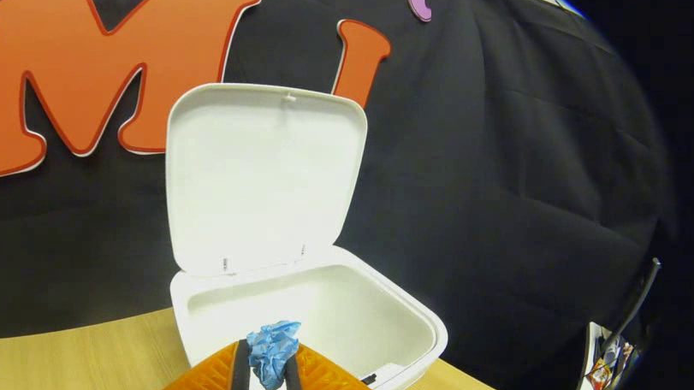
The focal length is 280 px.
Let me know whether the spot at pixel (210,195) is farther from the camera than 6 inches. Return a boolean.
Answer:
True
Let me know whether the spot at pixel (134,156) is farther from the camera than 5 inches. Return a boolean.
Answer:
True
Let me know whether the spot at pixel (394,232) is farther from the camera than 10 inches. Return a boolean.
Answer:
True
